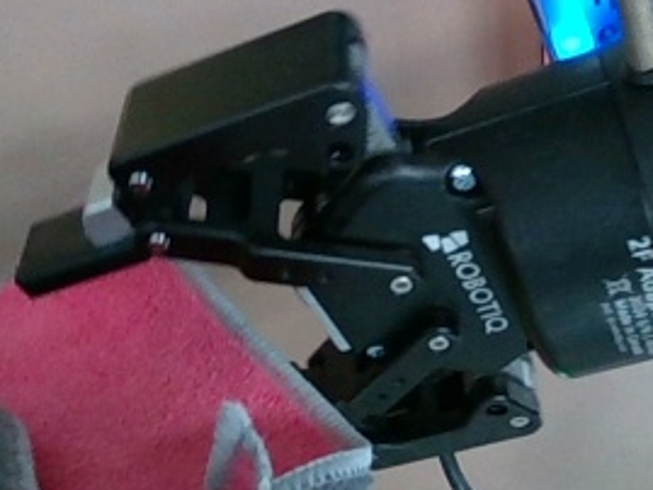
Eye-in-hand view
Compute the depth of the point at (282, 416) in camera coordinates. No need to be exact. It's 8 in away.
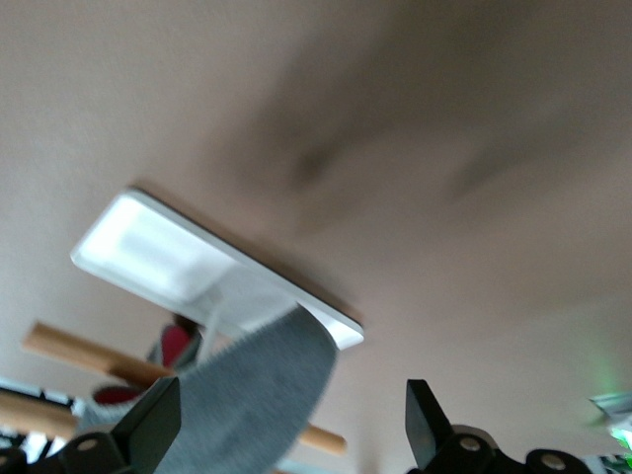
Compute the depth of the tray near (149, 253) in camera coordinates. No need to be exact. It's 12 in away.
